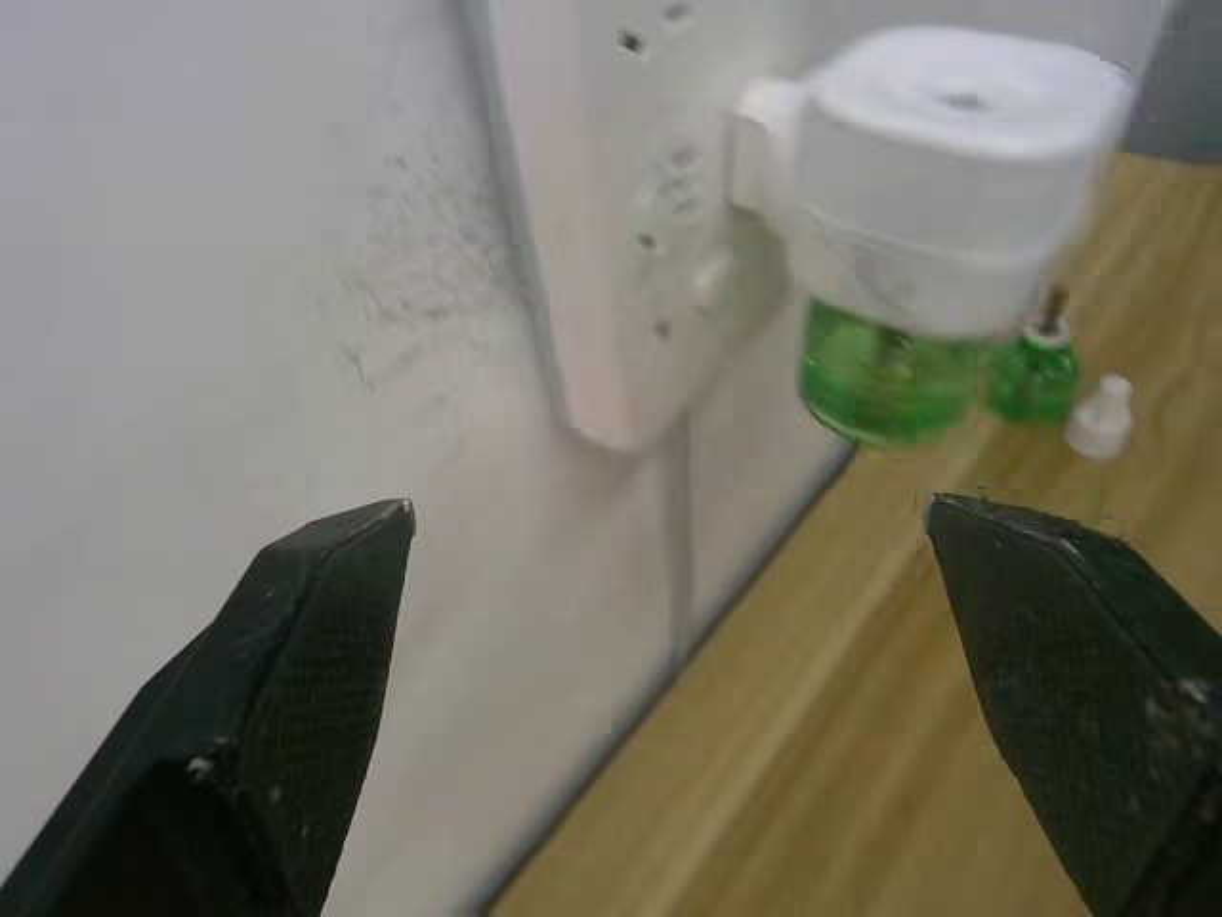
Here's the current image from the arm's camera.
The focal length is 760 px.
How much length does the white cap have? Reply in plain English.
I'd put the white cap at 47 millimetres.
